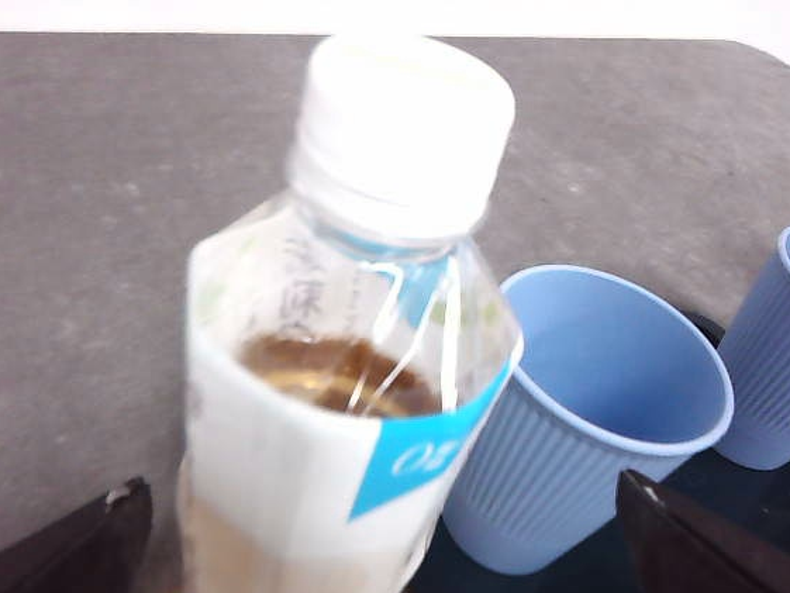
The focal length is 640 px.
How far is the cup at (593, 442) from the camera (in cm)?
24.4
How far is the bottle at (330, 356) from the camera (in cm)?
10.5
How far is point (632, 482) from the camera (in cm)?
11.4
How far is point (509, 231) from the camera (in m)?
0.462
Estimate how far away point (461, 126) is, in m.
0.089
